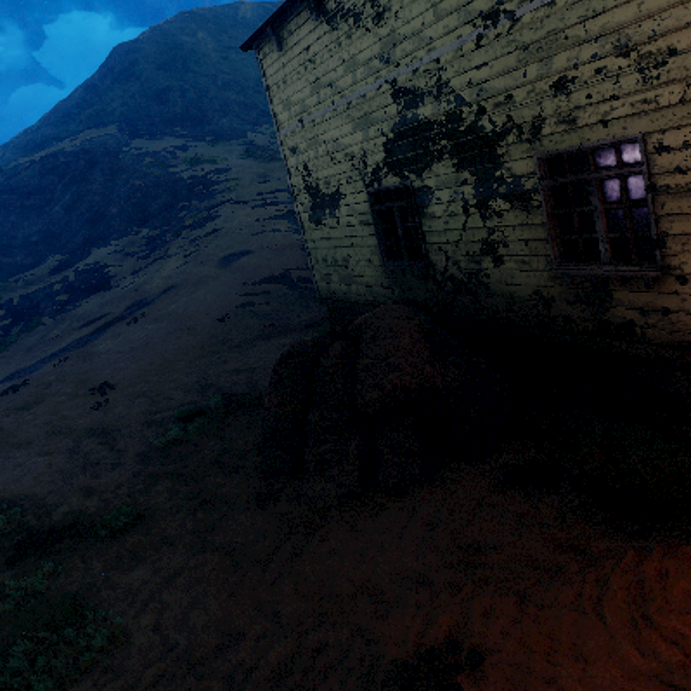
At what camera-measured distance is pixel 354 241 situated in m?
11.2

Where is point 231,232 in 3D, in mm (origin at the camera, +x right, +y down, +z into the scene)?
(-5044, -5059, 23862)

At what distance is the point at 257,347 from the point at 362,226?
523 cm

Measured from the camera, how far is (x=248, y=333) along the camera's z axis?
52.6 feet

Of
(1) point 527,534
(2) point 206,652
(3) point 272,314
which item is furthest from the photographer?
(3) point 272,314

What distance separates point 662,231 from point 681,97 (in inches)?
52.8

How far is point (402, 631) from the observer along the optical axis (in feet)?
15.9

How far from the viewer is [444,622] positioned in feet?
15.7

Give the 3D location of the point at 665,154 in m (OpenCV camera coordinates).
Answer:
(3.21, -1.93, 5.36)

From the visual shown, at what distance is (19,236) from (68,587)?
1346 inches

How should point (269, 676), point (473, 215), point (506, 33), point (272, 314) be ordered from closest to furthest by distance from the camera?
point (269, 676) → point (506, 33) → point (473, 215) → point (272, 314)

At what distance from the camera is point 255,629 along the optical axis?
5.24m

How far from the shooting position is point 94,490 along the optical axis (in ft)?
28.8

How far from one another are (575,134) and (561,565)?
447 centimetres

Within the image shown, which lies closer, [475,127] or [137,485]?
[475,127]

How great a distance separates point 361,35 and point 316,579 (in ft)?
26.0

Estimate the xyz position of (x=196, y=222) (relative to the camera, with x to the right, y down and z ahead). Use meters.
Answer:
(-7.32, -6.14, 26.51)

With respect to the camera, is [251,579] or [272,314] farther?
[272,314]

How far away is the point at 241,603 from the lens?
5.60 metres

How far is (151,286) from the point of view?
21.9m

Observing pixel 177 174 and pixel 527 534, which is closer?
pixel 527 534

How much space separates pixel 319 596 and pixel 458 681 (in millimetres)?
1572

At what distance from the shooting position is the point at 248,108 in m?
43.5
